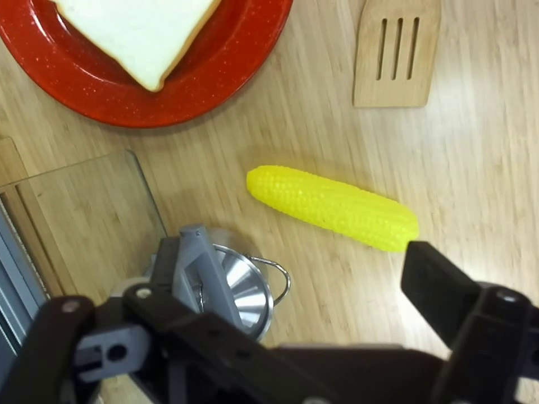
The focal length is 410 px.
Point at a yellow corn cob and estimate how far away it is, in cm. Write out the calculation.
Location: (333, 208)
Edge pixels: (247, 173), (418, 237)
Apparent size = √((418 − 247)² + (237 − 173)²) = 183 px
Real size ≈ 15.3 cm
Distance = focal length × real size ÷ apparent size = 410 × 15.3 ÷ 183 = 34.3 cm
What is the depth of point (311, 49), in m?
0.345
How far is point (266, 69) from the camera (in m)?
0.355
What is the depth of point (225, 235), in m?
0.390
